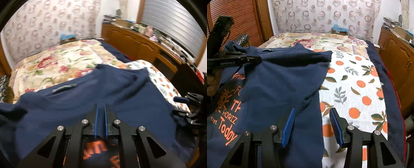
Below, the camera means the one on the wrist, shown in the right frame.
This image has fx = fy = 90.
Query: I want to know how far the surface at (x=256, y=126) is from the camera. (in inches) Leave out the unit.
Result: 4.4
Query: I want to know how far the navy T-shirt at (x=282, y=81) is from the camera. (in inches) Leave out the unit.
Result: 6.6
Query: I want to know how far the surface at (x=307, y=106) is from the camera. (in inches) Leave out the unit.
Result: 5.5
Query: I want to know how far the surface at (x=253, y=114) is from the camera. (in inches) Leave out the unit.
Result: 5.0
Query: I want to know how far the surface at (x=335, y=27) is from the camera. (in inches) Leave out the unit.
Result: 59.9
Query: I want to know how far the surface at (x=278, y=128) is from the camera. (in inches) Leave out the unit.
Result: 2.8
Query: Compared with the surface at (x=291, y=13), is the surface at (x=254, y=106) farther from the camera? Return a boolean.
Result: false
